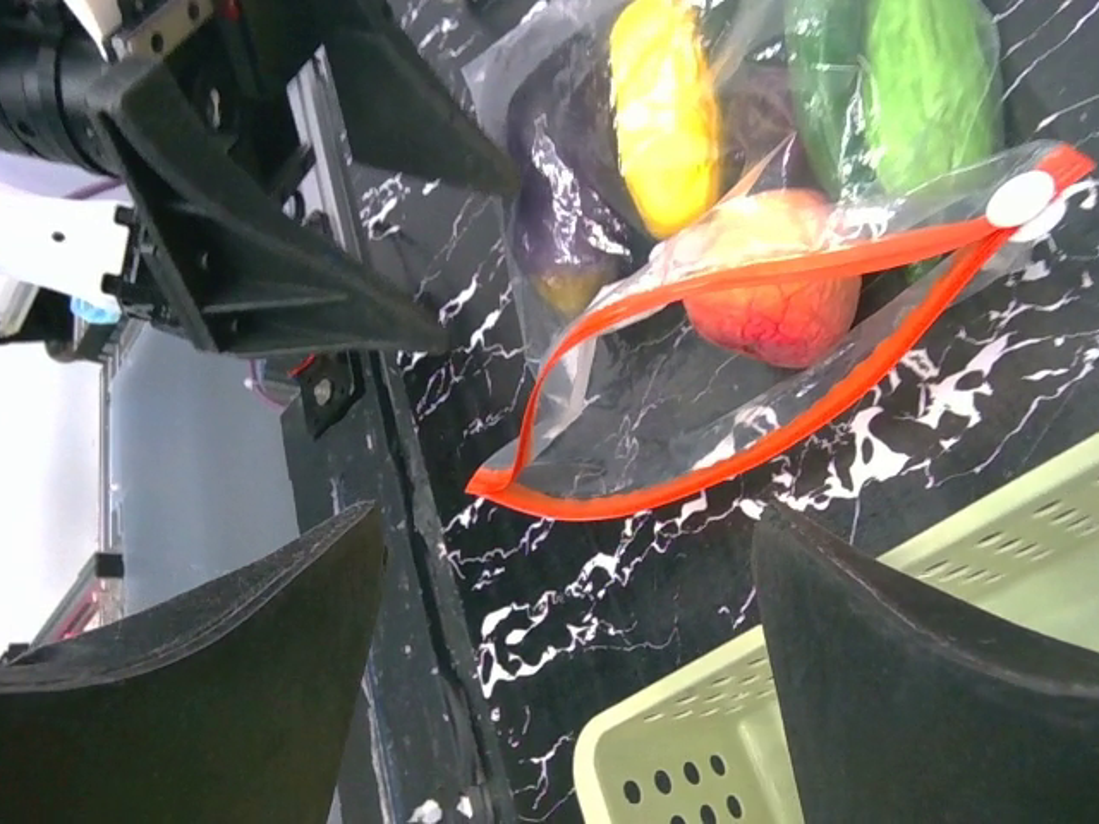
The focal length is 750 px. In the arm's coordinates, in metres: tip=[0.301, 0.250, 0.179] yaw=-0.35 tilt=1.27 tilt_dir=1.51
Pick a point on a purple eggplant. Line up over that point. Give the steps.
Purple eggplant: pixel (577, 248)
Going straight down, the gripper lands at: (877, 566)
Offset right in the picture: about -0.102 m
Offset up in the picture: about 0.147 m
Picture right, in the arm's axes = (cos(yaw), sin(yaw)) = (cos(-0.35), sin(-0.35)) = (0.939, -0.343)
Picture up, in the arm's axes = (-sin(yaw), cos(yaw)) = (0.343, 0.939)
Move = offset right * picture right + offset up * picture up = -0.102 * (0.939, -0.343) + 0.147 * (0.343, 0.939) = (-0.045, 0.173) m
Goal = tip + move = (0.301, 0.250) + (-0.045, 0.173) = (0.256, 0.423) m
Distance to move = sqrt((-0.045)^2 + 0.173^2) = 0.179 m
Lined up to begin with (within 0.02 m)? 0.179 >= 0.02, so no
